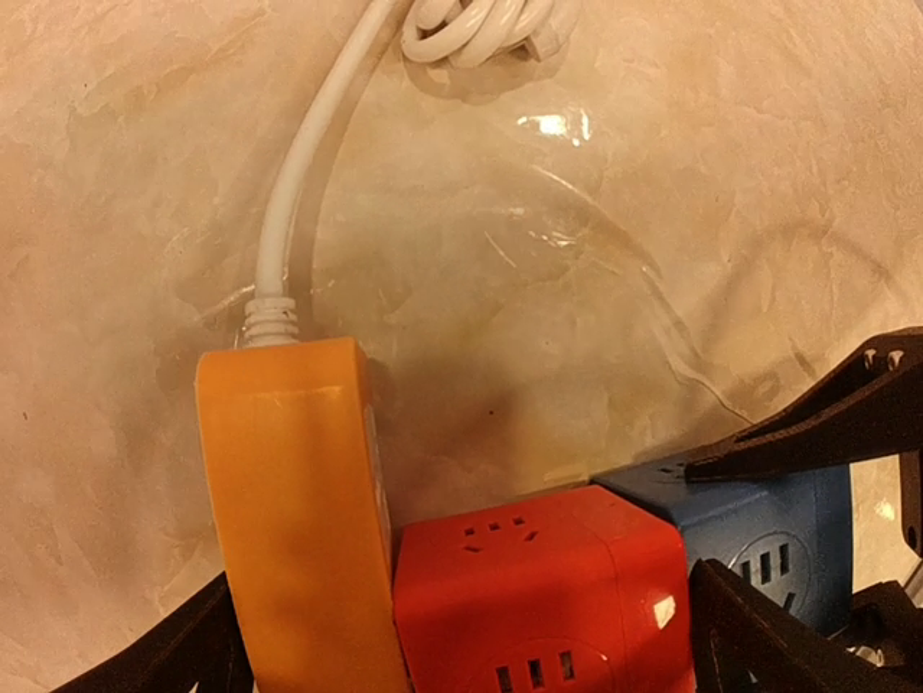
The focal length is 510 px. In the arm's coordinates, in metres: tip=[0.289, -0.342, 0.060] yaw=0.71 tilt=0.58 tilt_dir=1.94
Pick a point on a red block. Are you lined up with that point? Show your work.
Red block: pixel (555, 592)
Where the gripper would land: (469, 599)
Error right in the picture ≈ 0.014 m
Error up in the picture ≈ 0.004 m
Picture right, in the arm's axes = (cos(yaw), sin(yaw)) = (cos(0.71), sin(0.71)) = (0.758, 0.652)
Picture up, in the arm's axes = (-sin(yaw), cos(yaw)) = (-0.652, 0.758)
Move = error right * picture right + error up * picture up = 0.014 * (0.758, 0.652) + 0.004 * (-0.652, 0.758) = (0.008, 0.012) m
Target = tip + move = (0.289, -0.342) + (0.008, 0.012) = (0.297, -0.330) m
Length of the move = sqrt(0.008^2 + 0.012^2) = 0.014 m
Lined up (within 0.02 m)? 0.014 < 0.02, so yes
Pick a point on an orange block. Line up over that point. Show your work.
Orange block: pixel (286, 425)
Where the gripper would land: (469, 599)
Error right in the picture ≈ -0.033 m
Error up in the picture ≈ 0.036 m
Picture right, in the arm's axes = (cos(yaw), sin(yaw)) = (cos(0.71), sin(0.71)) = (0.758, 0.652)
Picture up, in the arm's axes = (-sin(yaw), cos(yaw)) = (-0.652, 0.758)
Move = error right * picture right + error up * picture up = -0.033 * (0.758, 0.652) + 0.036 * (-0.652, 0.758) = (-0.048, 0.006) m
Target = tip + move = (0.289, -0.342) + (-0.048, 0.006) = (0.241, -0.336) m
Length of the move = sqrt((-0.048)^2 + 0.006^2) = 0.048 m
Lined up before moving (within 0.02 m)? 0.048 >= 0.02, so no
